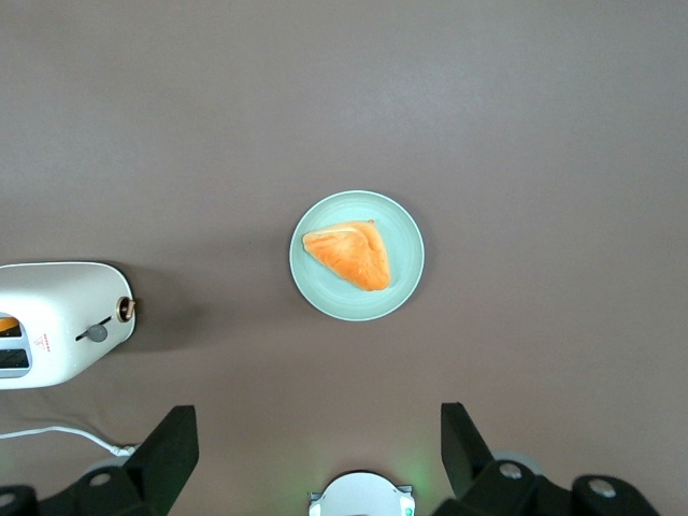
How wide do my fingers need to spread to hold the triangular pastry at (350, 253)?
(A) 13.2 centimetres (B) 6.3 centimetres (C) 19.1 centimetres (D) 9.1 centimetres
D
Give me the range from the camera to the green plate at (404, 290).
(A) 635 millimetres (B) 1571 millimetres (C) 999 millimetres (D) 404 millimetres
A
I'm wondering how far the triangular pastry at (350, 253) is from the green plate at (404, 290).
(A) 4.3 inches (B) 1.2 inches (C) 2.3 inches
A
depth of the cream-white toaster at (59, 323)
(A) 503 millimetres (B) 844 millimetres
A
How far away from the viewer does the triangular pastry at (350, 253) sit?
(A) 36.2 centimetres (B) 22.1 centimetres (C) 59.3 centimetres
C
